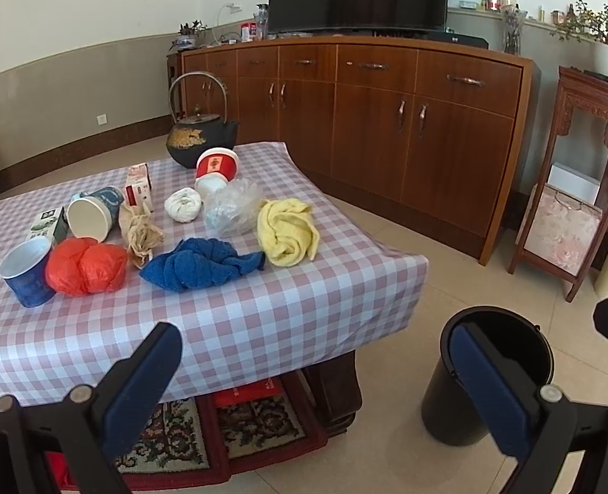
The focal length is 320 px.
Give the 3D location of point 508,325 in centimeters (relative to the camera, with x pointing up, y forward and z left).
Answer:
(-17.0, 55.8, -42.7)

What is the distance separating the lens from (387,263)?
1.148 ft

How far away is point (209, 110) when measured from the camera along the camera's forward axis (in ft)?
6.67

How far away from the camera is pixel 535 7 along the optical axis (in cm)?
79.1

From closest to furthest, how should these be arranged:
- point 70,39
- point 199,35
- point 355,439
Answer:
point 355,439 < point 70,39 < point 199,35

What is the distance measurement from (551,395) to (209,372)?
316mm

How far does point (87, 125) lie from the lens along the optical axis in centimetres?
214.6

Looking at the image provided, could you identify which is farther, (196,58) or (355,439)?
(196,58)

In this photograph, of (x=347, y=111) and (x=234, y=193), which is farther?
(x=347, y=111)

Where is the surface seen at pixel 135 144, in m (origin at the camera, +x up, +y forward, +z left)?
(0.907, 2.497, 1.530)

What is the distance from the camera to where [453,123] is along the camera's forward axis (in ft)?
3.17

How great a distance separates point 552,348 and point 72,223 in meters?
1.20

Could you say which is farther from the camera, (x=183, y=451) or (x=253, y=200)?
(x=183, y=451)

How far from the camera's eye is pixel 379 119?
3.863 ft

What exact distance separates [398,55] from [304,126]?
24.05 inches

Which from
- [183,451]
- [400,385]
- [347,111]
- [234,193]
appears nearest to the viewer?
[234,193]

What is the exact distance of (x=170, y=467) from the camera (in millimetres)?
425

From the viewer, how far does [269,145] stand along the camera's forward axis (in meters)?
0.73

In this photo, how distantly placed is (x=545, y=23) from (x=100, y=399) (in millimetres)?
1592

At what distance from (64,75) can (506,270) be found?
3.21 m

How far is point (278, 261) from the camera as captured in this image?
33.1 centimetres

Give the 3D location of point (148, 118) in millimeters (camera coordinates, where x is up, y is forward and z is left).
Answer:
(1164, 2532, 1450)

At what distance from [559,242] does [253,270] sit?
1.10m
